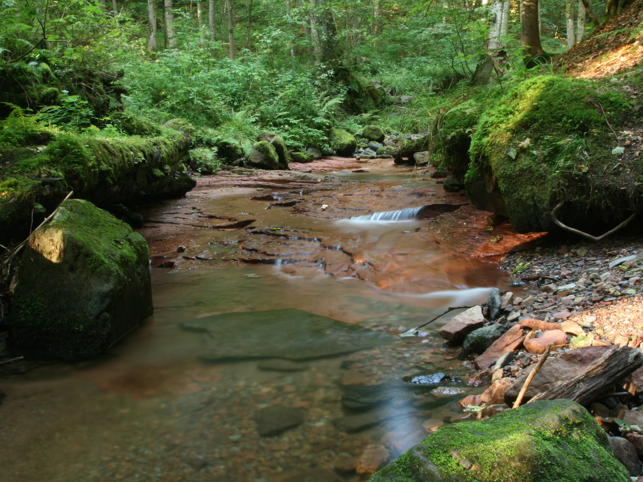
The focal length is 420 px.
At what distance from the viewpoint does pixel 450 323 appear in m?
3.70

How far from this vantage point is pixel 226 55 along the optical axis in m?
24.9

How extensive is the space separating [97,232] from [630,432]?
166 inches

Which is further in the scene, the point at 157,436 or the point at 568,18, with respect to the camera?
the point at 568,18

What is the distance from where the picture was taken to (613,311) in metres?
3.23

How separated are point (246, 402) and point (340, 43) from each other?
78.7ft

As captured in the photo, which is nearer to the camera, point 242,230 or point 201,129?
point 242,230

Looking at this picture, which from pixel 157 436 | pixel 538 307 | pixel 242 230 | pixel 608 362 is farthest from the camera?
pixel 242 230

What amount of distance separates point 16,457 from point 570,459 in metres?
2.77

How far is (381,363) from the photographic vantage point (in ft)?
11.1

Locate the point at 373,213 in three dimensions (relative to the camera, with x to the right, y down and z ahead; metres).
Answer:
(0.96, -0.50, 7.95)

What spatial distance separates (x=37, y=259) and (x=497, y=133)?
5327 millimetres

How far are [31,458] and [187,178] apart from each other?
25.6 ft

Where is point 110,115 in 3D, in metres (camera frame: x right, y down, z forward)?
(-4.19, -2.49, 8.29)

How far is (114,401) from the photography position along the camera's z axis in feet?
9.58

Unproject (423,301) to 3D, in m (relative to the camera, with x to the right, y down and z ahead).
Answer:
(1.12, 0.67, 4.71)

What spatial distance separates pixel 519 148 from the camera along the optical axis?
5226 millimetres

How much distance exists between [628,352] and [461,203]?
18.7 feet

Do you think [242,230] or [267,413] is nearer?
[267,413]

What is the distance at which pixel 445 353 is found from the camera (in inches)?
138

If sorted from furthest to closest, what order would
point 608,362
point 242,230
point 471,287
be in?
point 242,230
point 471,287
point 608,362

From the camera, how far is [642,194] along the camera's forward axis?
4276mm

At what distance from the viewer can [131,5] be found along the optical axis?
92.9 feet
